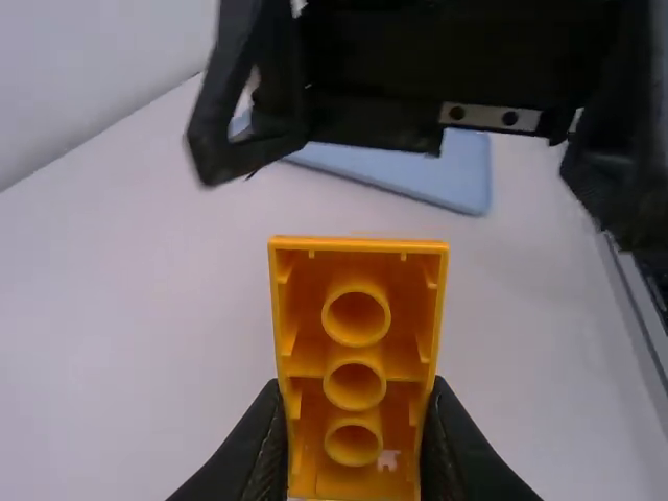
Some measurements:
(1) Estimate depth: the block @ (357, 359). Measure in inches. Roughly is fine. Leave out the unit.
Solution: 3
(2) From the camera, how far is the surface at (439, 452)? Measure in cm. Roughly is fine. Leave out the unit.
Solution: 7
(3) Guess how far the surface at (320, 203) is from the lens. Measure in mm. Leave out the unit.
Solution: 496
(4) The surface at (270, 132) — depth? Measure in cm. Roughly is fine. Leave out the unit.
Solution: 14
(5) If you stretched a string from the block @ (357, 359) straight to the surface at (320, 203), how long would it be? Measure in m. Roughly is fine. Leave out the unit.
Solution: 0.42
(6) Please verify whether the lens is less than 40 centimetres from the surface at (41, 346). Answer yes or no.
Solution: yes
